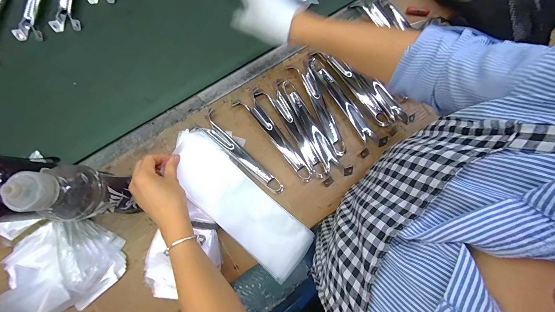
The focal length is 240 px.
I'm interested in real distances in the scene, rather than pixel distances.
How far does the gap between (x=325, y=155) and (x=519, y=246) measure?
12.44 inches

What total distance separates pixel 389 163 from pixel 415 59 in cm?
15.1

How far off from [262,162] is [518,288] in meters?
0.38

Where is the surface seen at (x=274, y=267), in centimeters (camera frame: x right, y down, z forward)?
(-0.6, 20.3, 42.9)

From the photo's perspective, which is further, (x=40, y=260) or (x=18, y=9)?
(x=18, y=9)

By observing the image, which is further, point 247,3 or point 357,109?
point 357,109

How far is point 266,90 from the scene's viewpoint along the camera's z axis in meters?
0.50

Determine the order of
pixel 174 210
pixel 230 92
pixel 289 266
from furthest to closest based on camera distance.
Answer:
pixel 230 92 → pixel 289 266 → pixel 174 210

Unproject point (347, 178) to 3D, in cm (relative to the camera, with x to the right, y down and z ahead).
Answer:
(13.6, 4.3, 46.0)

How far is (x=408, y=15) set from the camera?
1.717 feet

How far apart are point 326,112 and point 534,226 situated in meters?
0.35

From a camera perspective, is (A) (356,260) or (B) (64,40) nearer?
(A) (356,260)

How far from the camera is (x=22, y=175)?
0.789 feet

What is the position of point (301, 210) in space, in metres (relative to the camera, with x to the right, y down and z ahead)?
(0.047, 0.104, 0.455)

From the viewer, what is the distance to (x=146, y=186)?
13.38 inches

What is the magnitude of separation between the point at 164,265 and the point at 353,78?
48.5cm

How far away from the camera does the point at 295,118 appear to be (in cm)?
46.7

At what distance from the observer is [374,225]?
249 millimetres

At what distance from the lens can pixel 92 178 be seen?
30.6 cm

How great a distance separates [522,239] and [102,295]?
565mm

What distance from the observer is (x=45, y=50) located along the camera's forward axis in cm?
51.3

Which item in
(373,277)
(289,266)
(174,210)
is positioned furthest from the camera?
(289,266)

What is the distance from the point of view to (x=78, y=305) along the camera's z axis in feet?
1.33
